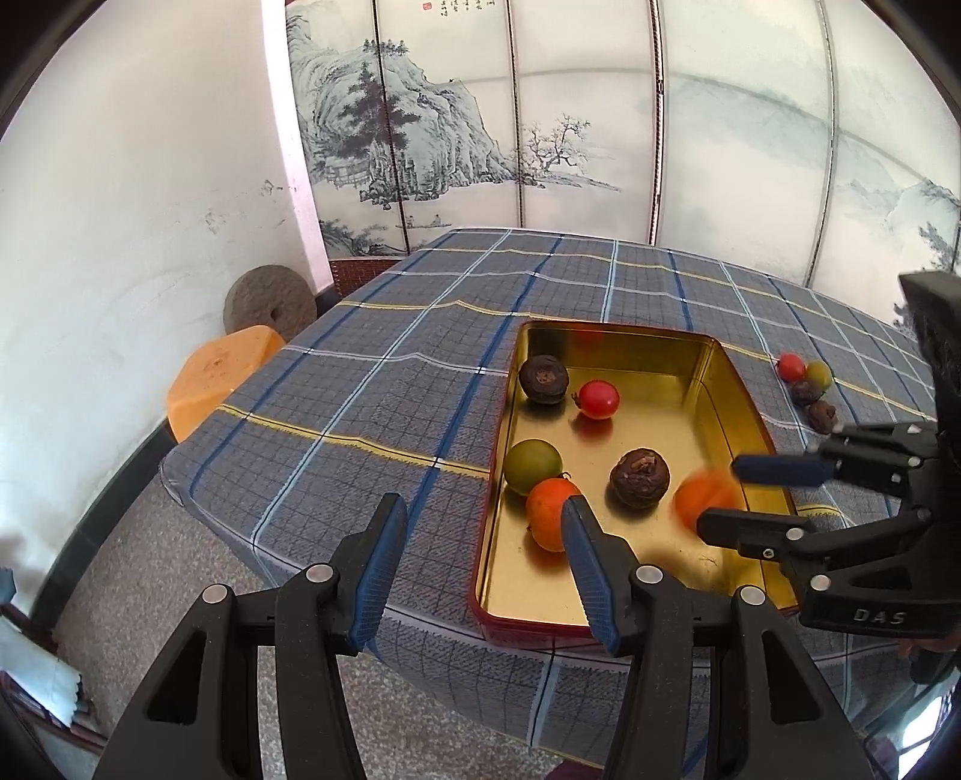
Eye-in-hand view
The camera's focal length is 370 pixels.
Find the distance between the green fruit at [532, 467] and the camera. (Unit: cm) 21.1 cm
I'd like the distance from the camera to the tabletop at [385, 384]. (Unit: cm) 32.4 cm
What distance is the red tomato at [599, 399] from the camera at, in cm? 26.1 cm
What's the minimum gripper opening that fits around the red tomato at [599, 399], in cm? 3.2 cm
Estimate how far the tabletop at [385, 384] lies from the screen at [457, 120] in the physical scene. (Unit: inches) 46.3 in
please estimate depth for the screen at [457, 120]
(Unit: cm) 99.6 cm
